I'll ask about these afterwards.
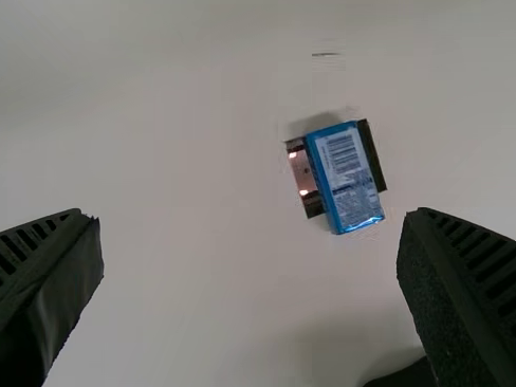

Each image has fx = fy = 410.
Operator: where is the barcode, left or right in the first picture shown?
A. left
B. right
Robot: B
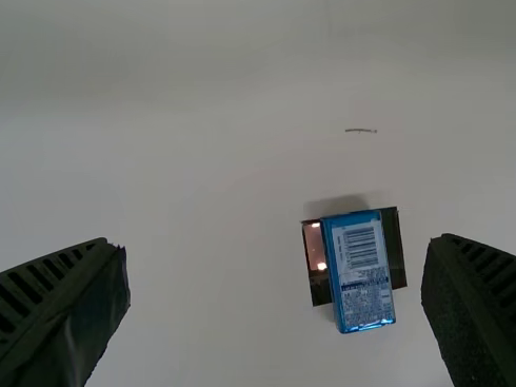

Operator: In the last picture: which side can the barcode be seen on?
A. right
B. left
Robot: A
